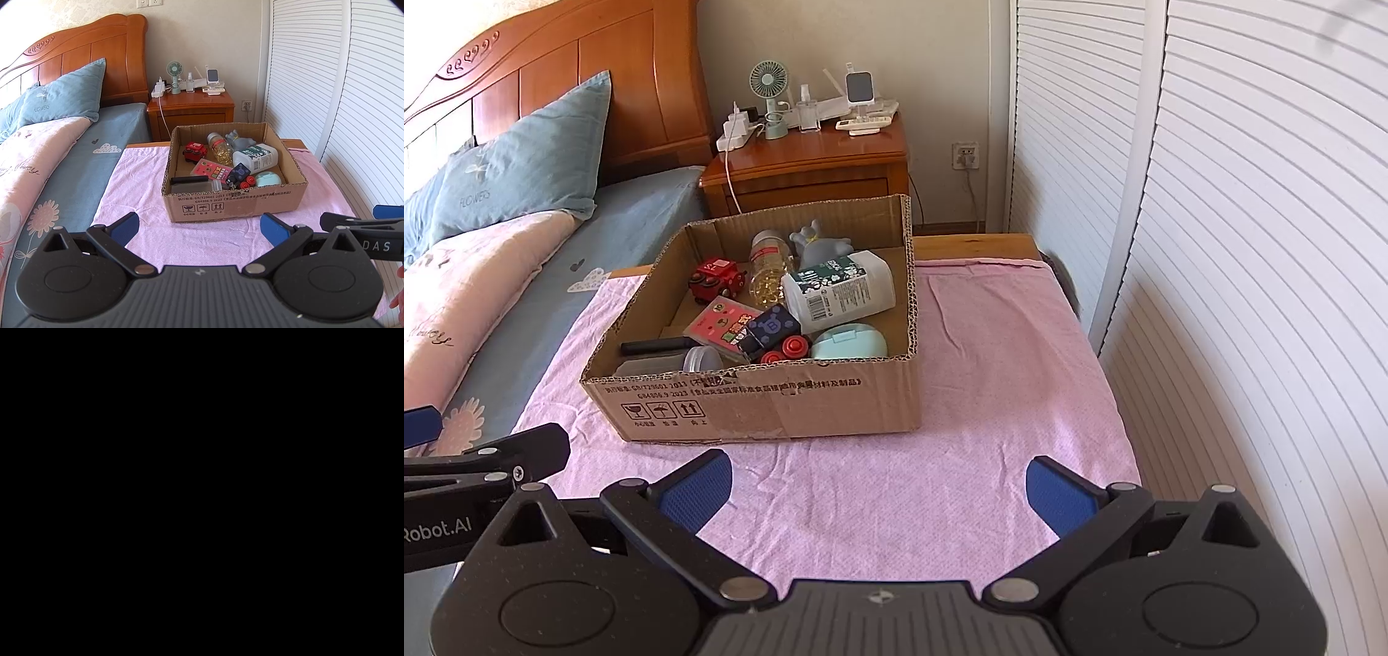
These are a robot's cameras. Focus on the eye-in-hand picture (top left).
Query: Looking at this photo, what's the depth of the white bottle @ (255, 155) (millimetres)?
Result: 376
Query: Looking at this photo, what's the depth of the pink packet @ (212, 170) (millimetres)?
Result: 404
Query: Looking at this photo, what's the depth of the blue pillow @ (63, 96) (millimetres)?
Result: 804
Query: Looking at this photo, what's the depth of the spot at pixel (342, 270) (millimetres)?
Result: 47
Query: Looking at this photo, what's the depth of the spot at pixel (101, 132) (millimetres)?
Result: 812
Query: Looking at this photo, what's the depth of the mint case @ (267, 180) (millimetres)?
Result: 362
